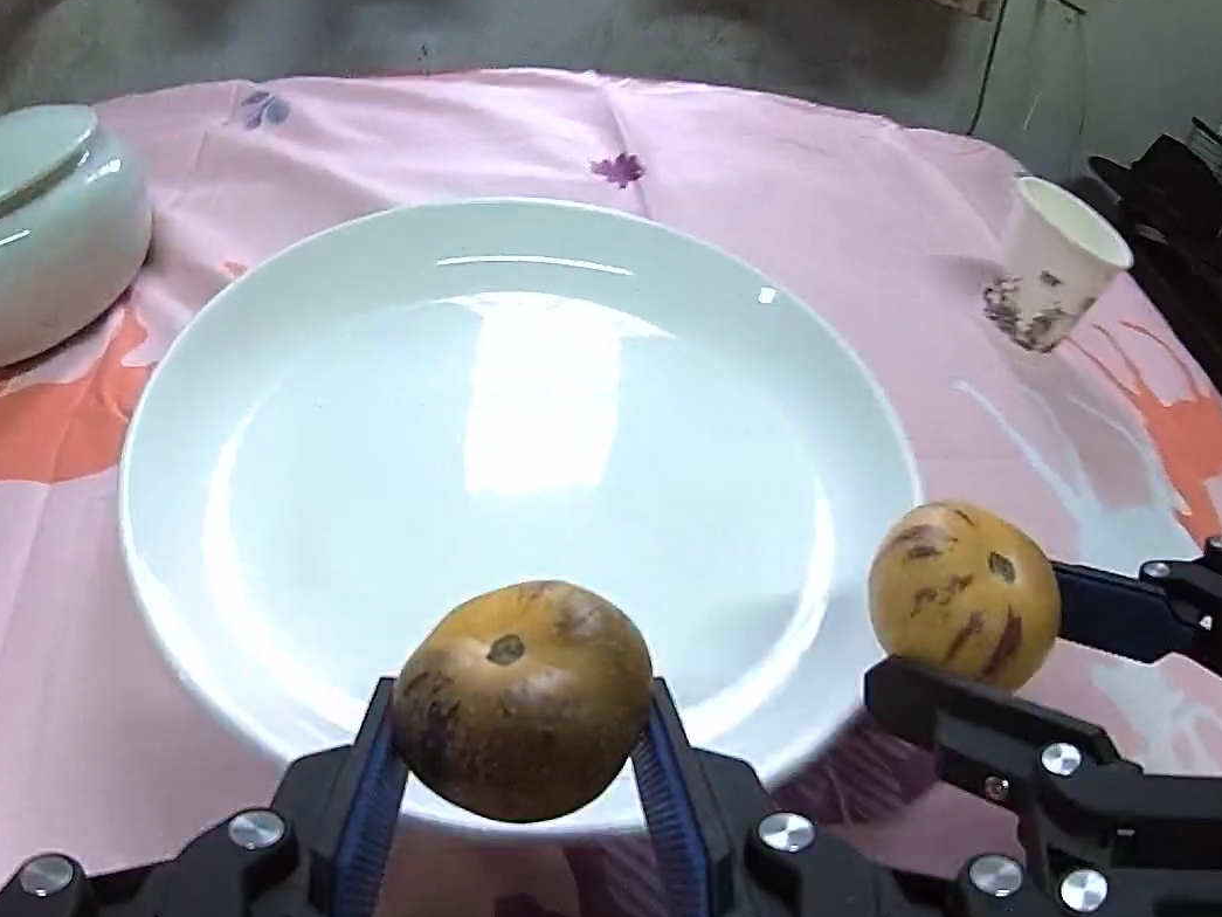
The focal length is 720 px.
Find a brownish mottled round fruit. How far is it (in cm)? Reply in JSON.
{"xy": [520, 707], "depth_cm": 9.6}
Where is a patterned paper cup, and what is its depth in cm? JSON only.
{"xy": [1067, 253], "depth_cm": 25.3}
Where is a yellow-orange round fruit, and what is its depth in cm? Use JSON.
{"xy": [962, 590], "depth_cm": 11.8}
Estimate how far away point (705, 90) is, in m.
0.451
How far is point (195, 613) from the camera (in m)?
0.177
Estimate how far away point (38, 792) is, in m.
0.160
